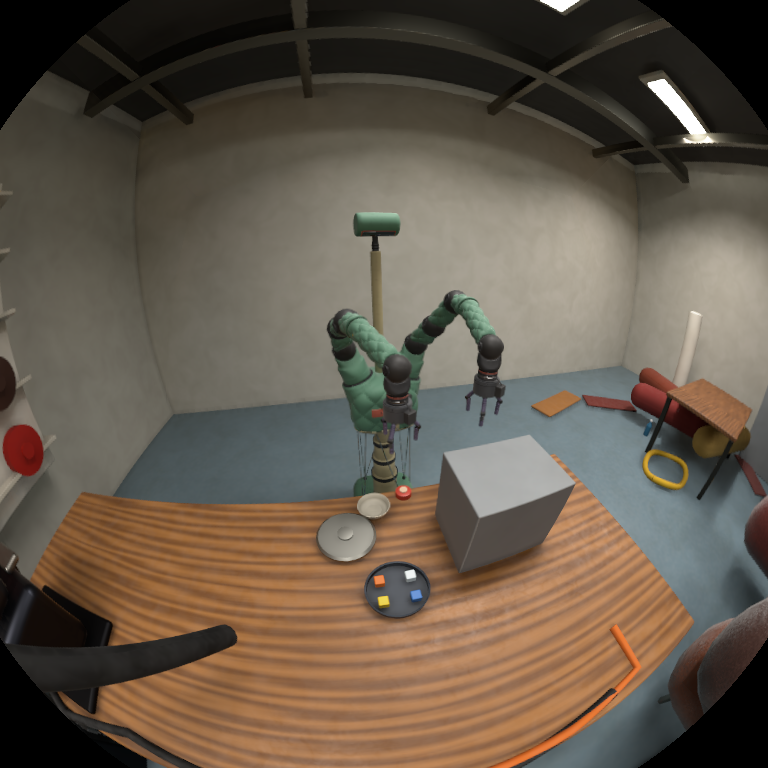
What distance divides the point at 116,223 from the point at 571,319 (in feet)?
21.683

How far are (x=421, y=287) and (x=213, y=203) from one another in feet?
9.065

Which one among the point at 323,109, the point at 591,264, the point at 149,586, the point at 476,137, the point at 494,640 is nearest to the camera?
the point at 494,640

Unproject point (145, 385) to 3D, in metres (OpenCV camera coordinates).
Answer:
(-3.078, 0.019, 2.653)

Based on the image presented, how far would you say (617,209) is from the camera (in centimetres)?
302.6

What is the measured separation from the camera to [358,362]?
1336 mm

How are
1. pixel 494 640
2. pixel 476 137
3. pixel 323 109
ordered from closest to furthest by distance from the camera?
1. pixel 494 640
2. pixel 323 109
3. pixel 476 137

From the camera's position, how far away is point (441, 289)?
326.7 centimetres

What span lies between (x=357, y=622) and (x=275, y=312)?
3.148 meters

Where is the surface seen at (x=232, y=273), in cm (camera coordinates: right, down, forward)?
(-177.2, -129.2, 273.6)

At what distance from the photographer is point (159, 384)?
9.787 feet

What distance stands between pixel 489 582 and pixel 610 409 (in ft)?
12.378

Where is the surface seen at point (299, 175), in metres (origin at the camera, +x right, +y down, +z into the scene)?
(-0.951, -2.347, 2.407)

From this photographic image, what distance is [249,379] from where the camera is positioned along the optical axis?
3.310m

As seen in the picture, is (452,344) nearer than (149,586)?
No

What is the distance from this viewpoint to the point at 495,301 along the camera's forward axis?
344.6 cm

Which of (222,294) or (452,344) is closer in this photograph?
(222,294)

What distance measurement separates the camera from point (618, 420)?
8.987 ft

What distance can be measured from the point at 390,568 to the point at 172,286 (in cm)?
371.7

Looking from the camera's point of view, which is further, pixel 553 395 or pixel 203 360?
pixel 553 395

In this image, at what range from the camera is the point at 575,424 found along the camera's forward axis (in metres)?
2.785

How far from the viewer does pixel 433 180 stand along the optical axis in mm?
2663

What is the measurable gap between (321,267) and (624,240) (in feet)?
17.715
